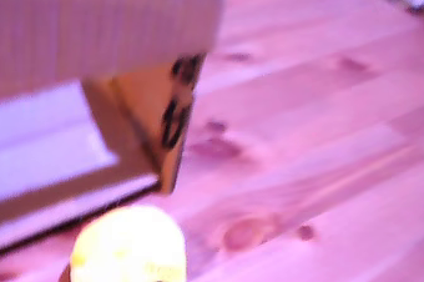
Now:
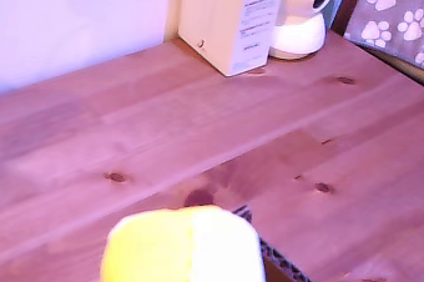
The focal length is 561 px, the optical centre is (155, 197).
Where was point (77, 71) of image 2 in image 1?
out of view
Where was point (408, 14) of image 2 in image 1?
out of view
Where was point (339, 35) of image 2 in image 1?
out of view
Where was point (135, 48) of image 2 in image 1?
out of view
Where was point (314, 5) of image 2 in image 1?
out of view
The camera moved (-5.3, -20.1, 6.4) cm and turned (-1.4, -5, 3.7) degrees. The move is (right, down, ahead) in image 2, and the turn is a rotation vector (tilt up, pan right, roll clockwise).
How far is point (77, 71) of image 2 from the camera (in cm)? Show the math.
In image 1: out of view, so can't triangulate
Depth by eye ≈ 56.6 cm
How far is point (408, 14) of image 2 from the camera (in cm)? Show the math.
In image 1: out of view, so can't triangulate
Depth by eye ≈ 60.5 cm
